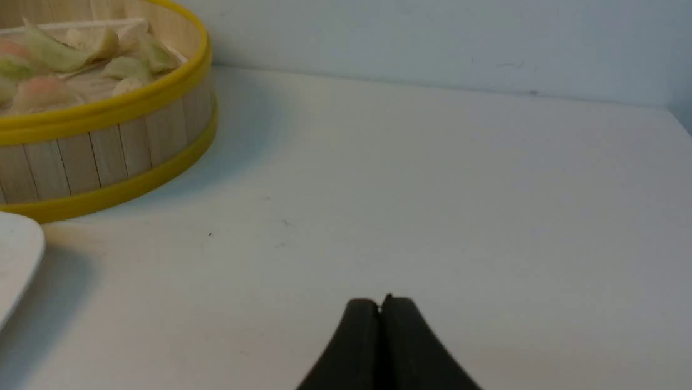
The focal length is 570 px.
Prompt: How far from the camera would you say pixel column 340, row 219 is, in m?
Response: About 0.391 m from the camera.

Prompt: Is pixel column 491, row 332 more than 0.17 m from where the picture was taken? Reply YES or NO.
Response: YES

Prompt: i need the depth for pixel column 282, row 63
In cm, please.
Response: Pixel column 282, row 63 sits about 57.2 cm away.

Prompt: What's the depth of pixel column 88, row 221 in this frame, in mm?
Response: I'd say 374 mm.

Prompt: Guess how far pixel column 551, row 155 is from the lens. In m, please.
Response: Depth: 0.475 m.

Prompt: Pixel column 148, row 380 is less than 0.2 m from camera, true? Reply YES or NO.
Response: NO

